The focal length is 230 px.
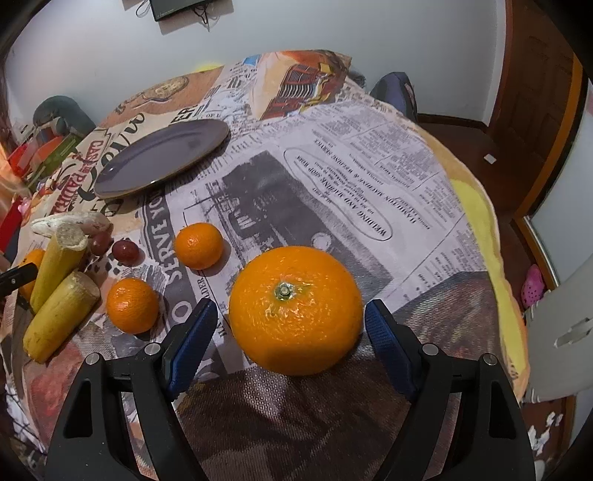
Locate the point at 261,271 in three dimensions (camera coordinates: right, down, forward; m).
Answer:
(-0.012, 0.012, 0.100)

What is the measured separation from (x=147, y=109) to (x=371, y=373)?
594 mm

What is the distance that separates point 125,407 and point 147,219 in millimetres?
160

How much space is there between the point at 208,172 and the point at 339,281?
0.178m

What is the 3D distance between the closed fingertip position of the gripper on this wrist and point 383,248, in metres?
0.068

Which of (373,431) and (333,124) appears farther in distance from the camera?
(333,124)

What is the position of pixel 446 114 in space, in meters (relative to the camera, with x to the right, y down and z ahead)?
(1.206, -1.008, 1.237)

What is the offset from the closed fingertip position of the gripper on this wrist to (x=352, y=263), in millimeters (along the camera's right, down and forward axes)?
(37, -25, 6)

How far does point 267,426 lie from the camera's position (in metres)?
0.091

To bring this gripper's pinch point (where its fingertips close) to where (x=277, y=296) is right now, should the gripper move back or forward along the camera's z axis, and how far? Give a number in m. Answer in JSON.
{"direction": "back", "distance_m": 0.040}

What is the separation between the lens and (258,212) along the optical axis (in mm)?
174

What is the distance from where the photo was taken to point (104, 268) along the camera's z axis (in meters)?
0.156

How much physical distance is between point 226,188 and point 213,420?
0.178 metres

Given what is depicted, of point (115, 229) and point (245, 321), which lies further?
point (115, 229)

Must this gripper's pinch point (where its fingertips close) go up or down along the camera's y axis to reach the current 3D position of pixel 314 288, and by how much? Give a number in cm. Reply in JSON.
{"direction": "up", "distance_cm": 1.9}

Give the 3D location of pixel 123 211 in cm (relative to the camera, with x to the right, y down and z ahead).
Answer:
(-18.6, -3.8, 20.5)

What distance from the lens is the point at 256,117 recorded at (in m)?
0.280

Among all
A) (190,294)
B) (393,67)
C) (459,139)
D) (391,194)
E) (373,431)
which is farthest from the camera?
(459,139)

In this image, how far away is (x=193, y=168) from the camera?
0.218 m

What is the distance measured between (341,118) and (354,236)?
173mm

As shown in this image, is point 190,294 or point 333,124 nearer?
point 190,294

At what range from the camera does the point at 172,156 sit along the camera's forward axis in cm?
25.1

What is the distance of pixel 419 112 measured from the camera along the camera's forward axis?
124.8 cm

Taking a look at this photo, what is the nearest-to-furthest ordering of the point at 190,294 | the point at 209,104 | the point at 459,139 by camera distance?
the point at 190,294 → the point at 209,104 → the point at 459,139

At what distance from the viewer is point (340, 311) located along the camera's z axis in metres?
0.088

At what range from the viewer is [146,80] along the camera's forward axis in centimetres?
88.5
